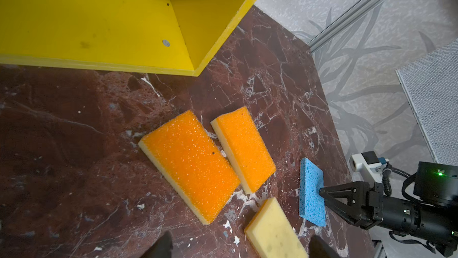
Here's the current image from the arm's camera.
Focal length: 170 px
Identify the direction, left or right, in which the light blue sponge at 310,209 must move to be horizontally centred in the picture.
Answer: left
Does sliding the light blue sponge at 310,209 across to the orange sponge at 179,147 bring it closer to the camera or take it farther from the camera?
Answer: closer
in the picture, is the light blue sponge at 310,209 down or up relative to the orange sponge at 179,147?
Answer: down
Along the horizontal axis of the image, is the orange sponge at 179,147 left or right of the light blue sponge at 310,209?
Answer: left
